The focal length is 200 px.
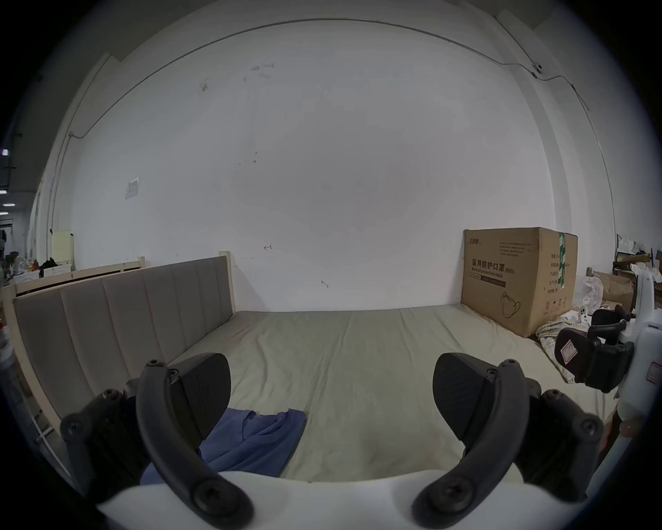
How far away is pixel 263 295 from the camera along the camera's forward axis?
45.10 inches

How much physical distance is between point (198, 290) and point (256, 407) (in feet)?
1.99

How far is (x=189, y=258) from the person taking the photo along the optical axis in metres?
1.11

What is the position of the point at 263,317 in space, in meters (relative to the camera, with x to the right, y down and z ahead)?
(-0.378, 0.288, 1.023)

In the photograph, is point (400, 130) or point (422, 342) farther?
point (400, 130)

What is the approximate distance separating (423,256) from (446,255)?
0.17m

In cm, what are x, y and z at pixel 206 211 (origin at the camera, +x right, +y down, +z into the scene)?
(-80.4, -35.3, 107.2)

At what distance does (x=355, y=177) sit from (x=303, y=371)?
3.312ft

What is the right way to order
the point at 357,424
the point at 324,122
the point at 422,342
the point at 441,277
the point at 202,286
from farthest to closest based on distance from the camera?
the point at 441,277, the point at 324,122, the point at 202,286, the point at 422,342, the point at 357,424

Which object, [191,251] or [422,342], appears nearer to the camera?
[422,342]

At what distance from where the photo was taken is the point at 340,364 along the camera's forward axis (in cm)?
60.0

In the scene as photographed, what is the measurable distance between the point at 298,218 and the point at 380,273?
572mm

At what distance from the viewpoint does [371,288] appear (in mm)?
1144

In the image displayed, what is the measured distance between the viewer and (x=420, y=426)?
31.3cm

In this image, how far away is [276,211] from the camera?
3.550ft

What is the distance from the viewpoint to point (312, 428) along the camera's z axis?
1.113 ft

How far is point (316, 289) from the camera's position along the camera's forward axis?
1143mm

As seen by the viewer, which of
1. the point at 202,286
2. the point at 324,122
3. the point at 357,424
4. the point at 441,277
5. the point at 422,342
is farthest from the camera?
the point at 441,277

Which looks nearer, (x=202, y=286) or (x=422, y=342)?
(x=422, y=342)

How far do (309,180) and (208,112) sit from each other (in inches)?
39.97

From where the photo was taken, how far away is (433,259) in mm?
1125

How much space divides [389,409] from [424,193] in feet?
3.72

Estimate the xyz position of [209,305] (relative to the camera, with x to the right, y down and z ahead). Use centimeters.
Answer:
(-60.0, 19.2, 83.3)
